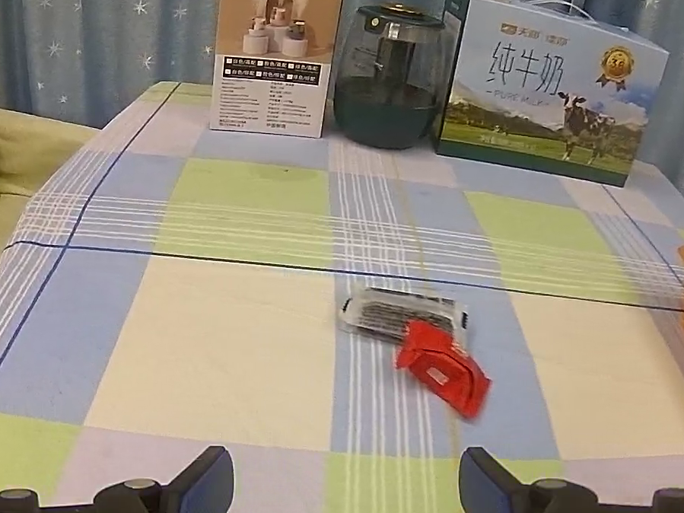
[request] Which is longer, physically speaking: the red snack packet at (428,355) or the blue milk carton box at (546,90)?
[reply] The blue milk carton box
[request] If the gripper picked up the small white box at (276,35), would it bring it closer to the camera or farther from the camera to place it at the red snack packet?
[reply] Closer
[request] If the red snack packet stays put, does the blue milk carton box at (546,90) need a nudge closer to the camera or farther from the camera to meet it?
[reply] Closer
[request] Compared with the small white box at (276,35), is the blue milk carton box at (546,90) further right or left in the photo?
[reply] Right
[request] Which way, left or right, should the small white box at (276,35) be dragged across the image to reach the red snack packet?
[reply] Right
